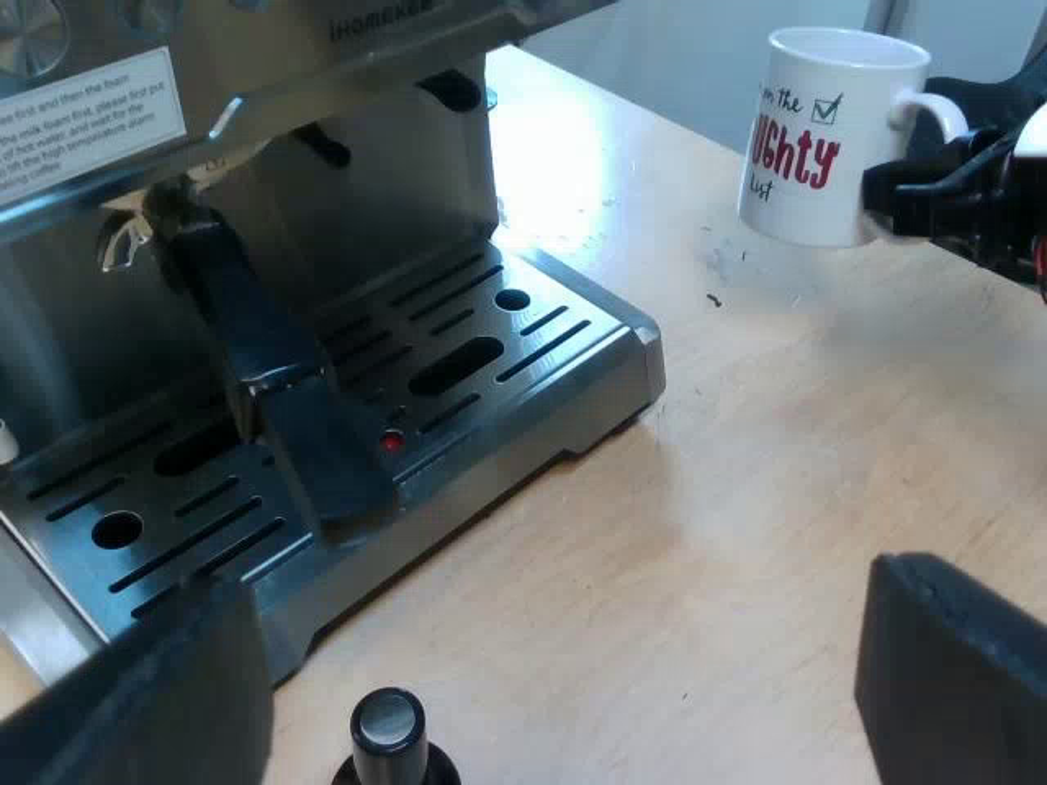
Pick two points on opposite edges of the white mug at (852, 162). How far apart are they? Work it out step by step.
Physical size ≈ 11.4 cm
Opposite edges: (836, 246), (878, 34)
Size in pixels = √((878 − 836)² + (246 − 34)²) = 216 px
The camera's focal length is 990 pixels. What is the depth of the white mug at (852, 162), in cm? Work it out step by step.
Depth = focal length × physical size / size in pixels = 990 × 11.4 / 216 = 52.2 cm
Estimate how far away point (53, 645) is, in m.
0.357
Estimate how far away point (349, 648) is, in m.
0.424
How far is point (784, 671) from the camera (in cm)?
43.1
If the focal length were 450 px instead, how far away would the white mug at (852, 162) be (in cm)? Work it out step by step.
Depth = focal length × physical size / size in pixels = 450 × 11.4 / 216 = 23.8 cm
